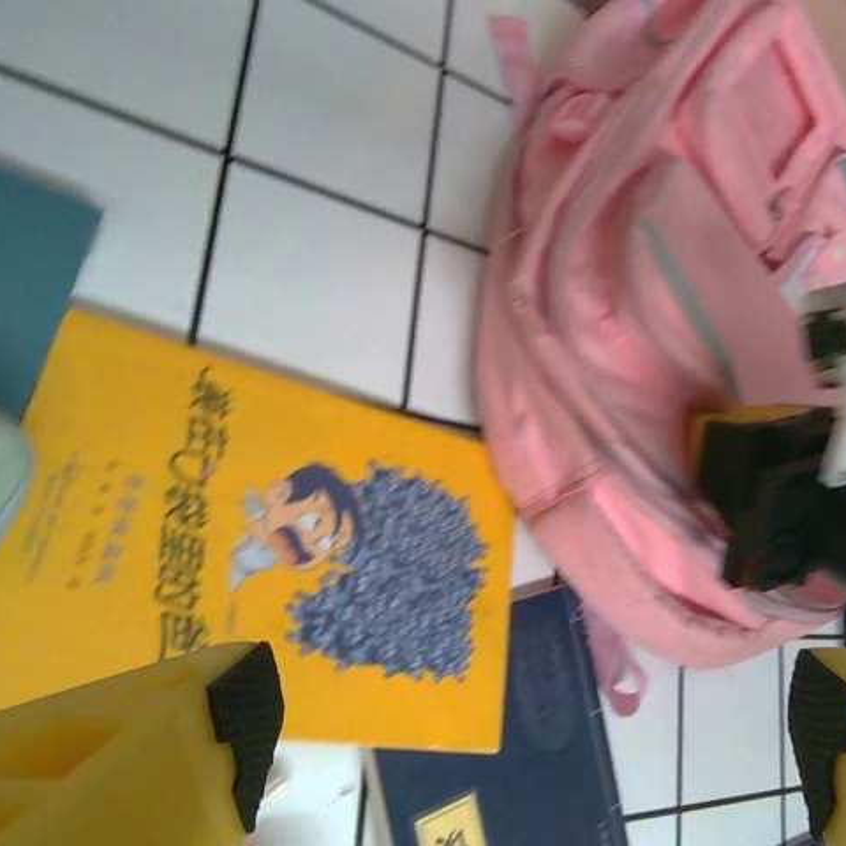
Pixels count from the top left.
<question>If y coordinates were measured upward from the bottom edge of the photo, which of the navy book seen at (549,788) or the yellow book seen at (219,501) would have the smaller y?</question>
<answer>the navy book</answer>
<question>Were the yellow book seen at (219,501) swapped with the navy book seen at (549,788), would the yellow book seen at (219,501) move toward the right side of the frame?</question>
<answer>yes</answer>
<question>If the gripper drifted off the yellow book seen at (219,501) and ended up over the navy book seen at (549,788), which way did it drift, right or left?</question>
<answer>right</answer>
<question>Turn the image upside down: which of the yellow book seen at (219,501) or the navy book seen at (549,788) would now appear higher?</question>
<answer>the navy book</answer>
